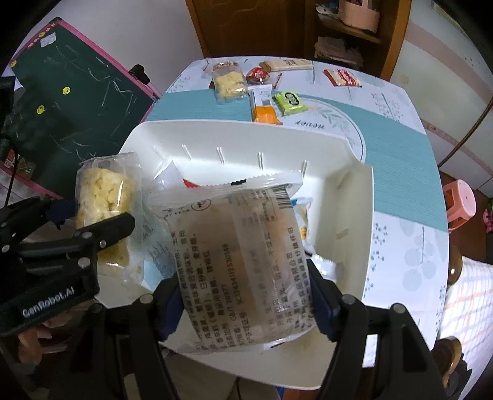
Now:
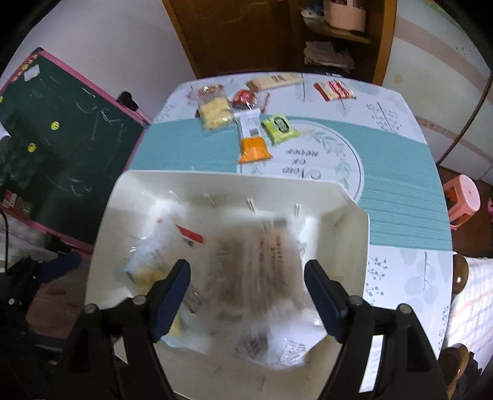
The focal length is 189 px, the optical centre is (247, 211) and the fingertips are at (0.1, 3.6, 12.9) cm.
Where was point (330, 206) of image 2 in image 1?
[335, 165]
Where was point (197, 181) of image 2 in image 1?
[210, 131]
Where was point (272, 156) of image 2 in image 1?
[281, 123]
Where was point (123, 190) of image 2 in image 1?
[134, 142]
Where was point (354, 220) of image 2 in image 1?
[359, 178]
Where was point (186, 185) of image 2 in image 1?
[198, 136]
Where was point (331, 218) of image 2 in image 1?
[335, 179]
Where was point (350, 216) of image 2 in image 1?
[355, 174]
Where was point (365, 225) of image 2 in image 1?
[369, 183]
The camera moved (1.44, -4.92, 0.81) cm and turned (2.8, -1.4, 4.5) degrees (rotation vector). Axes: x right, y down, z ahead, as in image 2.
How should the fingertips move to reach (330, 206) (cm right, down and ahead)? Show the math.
Match in image 1: (335, 165)
Lens distortion: too large to triangulate
Depth by eye ~ 20.1 cm
Right of the camera ~ 9.5 cm
Down from the camera ~ -0.7 cm
From the fingertips = (right, down, depth) - fingertips = (9.5, -0.7, 20.1) - (0.1, 3.6, 12.9) = (9.4, -4.3, 7.2) cm
Would closing now pinch that exact spot? no
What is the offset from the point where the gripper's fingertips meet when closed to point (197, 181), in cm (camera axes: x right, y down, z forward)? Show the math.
Match in image 1: (210, 131)
Lens distortion: too large to triangulate
Depth by eye ~ 21.4 cm
Right of the camera ~ -5.7 cm
Down from the camera ~ -3.6 cm
From the fingertips = (right, down, depth) - fingertips = (-5.7, -3.6, 21.4) - (0.1, 3.6, 12.9) = (-5.8, -7.2, 8.5) cm
Would closing now pinch that exact spot? no
